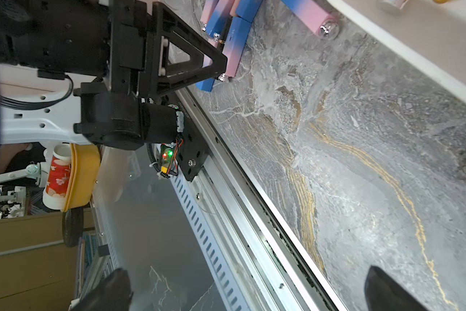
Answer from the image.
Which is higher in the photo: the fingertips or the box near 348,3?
The box near 348,3.
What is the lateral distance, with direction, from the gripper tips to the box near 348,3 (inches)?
2.6 inches right.
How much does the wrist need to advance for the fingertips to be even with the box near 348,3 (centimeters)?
12.5 centimeters.
